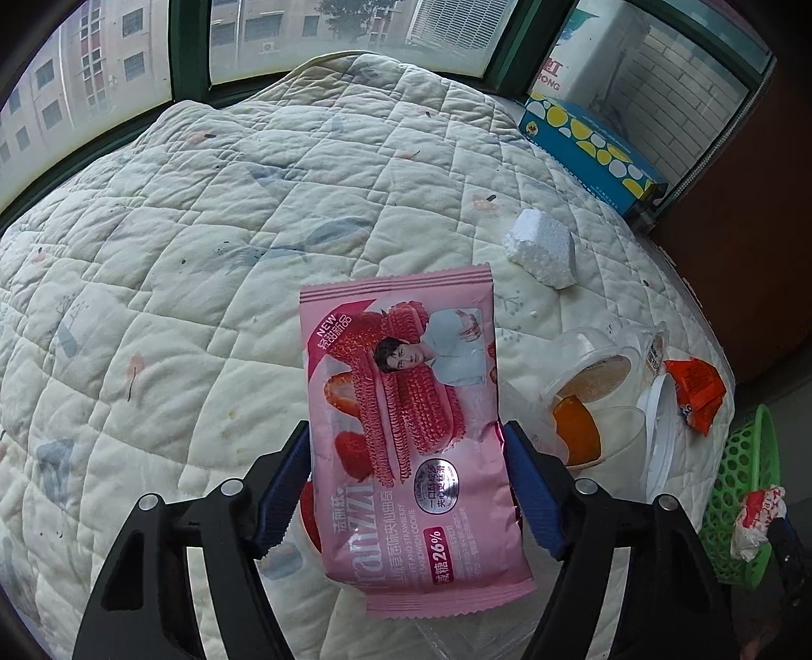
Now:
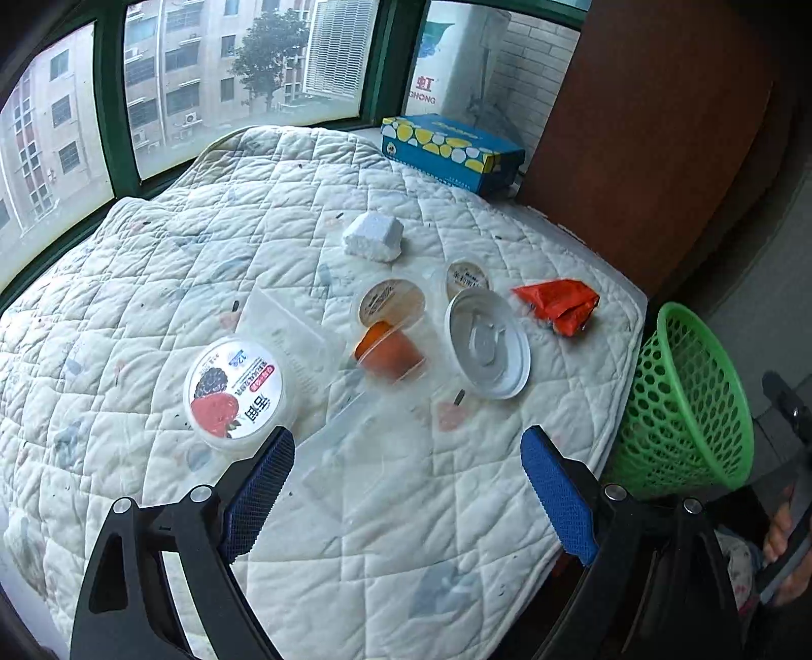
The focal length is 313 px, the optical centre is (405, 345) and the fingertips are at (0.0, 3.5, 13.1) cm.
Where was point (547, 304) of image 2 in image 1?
[691, 391]
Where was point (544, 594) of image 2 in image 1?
out of view
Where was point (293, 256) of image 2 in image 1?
[441, 241]
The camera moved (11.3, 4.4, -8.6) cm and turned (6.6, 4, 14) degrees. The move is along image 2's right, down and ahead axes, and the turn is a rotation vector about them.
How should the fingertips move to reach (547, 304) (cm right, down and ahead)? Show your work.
Same point in image 1: (691, 391)
Lens distortion: too large to triangulate
Depth: about 30.2 cm
Right of the camera: about 15.0 cm
Down from the camera: about -4.3 cm
From the fingertips = (right, down, depth) - fingertips = (15.0, -4.3, 30.2) - (0.0, 3.5, 13.1) = (15.0, -7.8, 17.1) cm
Between the fingers? no
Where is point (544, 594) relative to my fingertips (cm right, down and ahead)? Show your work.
Same point in image 1: out of view, so can't triangulate
Depth: about 17.1 cm
Right of the camera: about 11.2 cm
Down from the camera: about 19.9 cm
From the fingertips = (right, down, depth) - fingertips = (11.2, 19.9, 17.1) - (0.0, 3.5, 13.1) = (11.2, 16.4, 4.0) cm
Between the fingers? no
